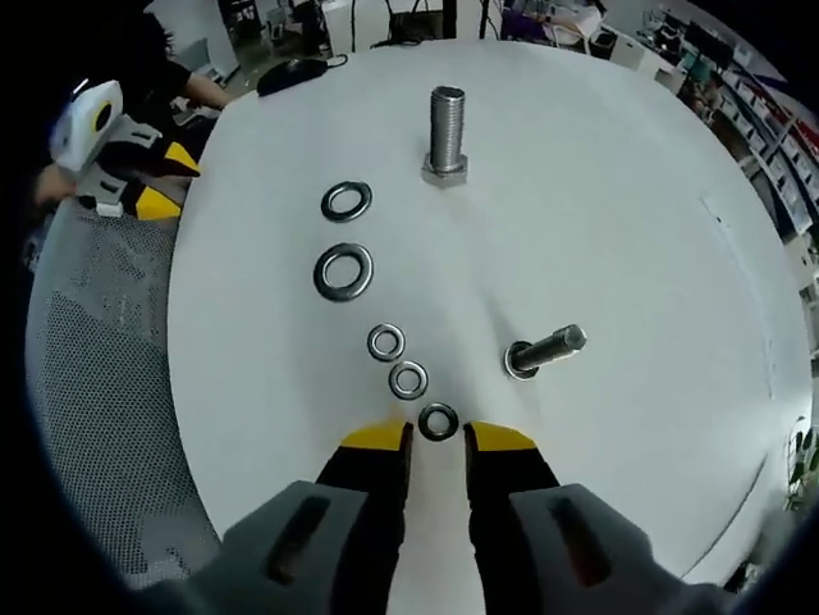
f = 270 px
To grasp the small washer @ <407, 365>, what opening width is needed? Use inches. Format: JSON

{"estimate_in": 0.7}

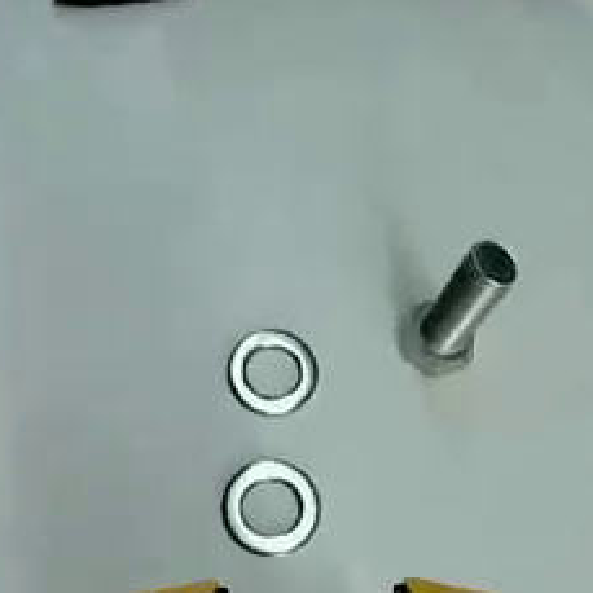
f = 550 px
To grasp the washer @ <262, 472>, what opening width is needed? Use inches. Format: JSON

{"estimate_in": 1.3}

